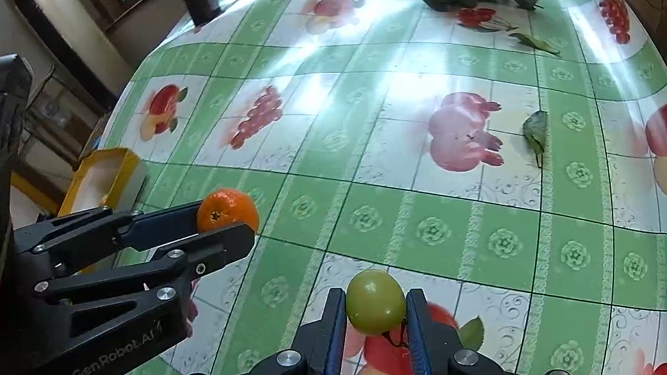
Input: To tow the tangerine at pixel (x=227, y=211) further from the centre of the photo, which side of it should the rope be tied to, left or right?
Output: Left.
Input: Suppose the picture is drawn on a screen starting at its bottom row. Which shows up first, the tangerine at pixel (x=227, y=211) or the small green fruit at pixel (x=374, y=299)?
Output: The small green fruit.
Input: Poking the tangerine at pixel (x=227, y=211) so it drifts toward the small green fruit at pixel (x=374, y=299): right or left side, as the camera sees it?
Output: Left.
